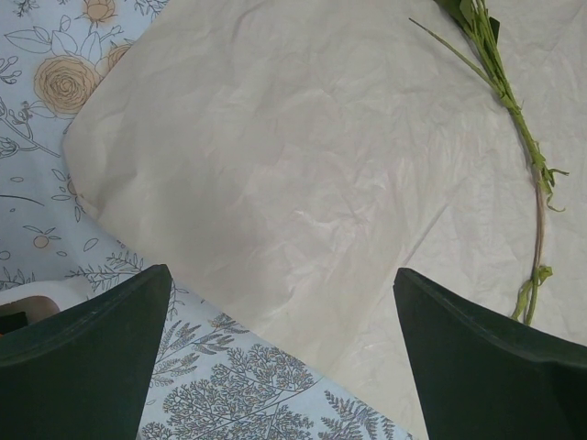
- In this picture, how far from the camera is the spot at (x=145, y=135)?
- Its depth is about 26.5 cm.
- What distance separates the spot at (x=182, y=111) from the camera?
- About 27.2 cm from the camera.
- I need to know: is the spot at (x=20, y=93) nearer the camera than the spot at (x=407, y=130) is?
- yes
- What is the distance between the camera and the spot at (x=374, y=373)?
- 31.3 cm.
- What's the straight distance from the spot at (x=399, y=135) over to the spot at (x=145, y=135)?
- Around 19.2 cm, point to point.
